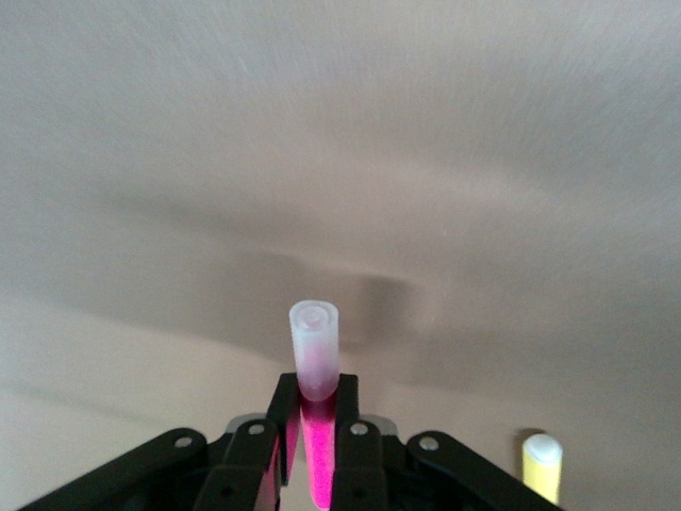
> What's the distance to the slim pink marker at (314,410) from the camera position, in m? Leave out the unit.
0.153
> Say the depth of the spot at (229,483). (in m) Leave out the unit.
0.088
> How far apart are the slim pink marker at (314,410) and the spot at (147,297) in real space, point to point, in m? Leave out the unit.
0.094
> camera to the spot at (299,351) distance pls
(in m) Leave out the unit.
0.141
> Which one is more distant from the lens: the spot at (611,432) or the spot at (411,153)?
spot at (611,432)
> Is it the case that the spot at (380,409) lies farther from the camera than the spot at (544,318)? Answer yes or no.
Yes.
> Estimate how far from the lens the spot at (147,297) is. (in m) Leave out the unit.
0.187
